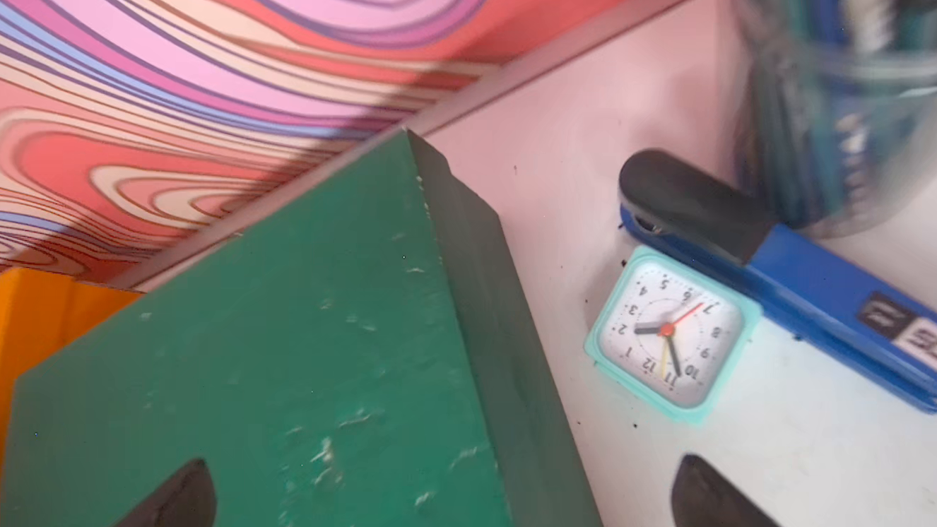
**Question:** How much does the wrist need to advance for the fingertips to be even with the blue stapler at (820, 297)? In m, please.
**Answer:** Around 0.094 m to go.

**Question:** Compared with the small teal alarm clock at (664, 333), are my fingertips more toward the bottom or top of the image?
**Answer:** The fingertips are closer to the bottom edge than the small teal alarm clock at (664, 333).

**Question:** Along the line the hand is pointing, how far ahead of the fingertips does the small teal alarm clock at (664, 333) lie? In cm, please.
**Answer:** About 11.6 cm.

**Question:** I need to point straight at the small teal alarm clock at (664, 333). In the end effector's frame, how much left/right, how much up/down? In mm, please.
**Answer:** Shift 100 mm to the right and 59 mm down.

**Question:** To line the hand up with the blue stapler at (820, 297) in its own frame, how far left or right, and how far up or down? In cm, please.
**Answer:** The alignment correction needed for the blue stapler at (820, 297) in the gripper frame is 14.7 cm to the right and 2.4 cm down.

